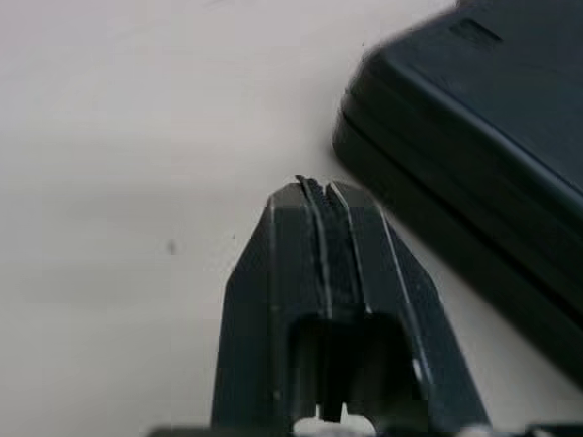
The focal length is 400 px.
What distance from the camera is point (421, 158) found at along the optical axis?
158 millimetres

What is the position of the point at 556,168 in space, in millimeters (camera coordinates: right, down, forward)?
(90, -17, 131)

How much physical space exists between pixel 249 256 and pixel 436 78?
122mm

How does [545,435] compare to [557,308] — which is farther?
[557,308]

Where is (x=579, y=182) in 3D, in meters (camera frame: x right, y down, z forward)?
(0.096, -0.012, 0.129)

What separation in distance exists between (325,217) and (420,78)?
4.23 inches

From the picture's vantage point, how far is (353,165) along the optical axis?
18.8cm

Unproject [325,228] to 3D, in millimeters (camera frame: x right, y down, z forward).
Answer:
(6, 2, 66)

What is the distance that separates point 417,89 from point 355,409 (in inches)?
4.82

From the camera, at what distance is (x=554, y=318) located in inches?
5.71

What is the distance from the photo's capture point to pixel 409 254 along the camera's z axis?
6.7 cm

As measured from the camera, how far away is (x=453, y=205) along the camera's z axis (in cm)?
15.6

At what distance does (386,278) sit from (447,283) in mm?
115

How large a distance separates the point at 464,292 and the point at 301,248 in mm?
123

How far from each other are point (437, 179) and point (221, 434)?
0.428 ft

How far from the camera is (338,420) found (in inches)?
2.57

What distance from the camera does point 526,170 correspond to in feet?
0.430

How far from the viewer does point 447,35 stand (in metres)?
0.169

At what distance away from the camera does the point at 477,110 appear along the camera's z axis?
5.61 inches
